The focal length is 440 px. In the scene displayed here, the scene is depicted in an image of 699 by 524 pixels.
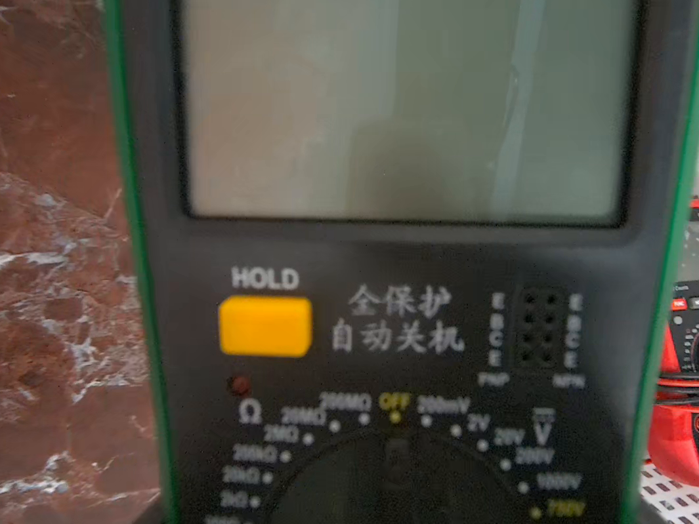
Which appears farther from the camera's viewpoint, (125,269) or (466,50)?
(125,269)

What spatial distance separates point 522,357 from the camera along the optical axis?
0.067 meters

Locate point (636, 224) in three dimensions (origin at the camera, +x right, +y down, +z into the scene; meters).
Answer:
(0.043, -0.005, 0.062)

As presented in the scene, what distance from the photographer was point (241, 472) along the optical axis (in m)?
0.076

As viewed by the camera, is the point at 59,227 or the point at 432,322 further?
the point at 59,227

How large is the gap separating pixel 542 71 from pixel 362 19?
0.027 metres

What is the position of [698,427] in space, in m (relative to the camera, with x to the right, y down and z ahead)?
(0.217, 0.096, 0.254)

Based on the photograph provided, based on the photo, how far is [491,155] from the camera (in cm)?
6.3

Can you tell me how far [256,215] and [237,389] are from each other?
26mm

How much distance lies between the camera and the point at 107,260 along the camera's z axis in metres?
0.284

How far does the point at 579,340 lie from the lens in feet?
0.215

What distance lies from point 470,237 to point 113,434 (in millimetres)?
276

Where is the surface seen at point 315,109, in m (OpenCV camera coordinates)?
(-0.005, -0.021, 0.065)

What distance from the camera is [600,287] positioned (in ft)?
0.209

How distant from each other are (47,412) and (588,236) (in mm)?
304

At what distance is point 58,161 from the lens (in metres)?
0.288

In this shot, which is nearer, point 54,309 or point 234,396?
point 234,396

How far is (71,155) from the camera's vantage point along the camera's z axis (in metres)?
0.289

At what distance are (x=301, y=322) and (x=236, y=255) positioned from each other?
0.045 ft

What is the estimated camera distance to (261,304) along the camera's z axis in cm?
6.9
